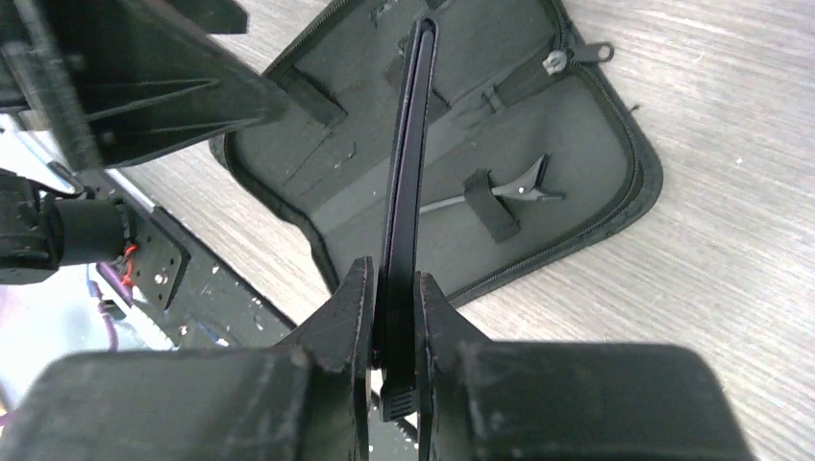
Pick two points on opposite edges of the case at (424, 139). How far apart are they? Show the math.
Real span ≈ 22.7 cm
Edge pixels: (271, 210), (613, 53)
Span in the image = √((613 − 271)² + (210 − 53)²) = 376 px
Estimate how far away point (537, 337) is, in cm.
24.2
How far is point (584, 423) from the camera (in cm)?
3.1
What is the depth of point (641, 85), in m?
0.211
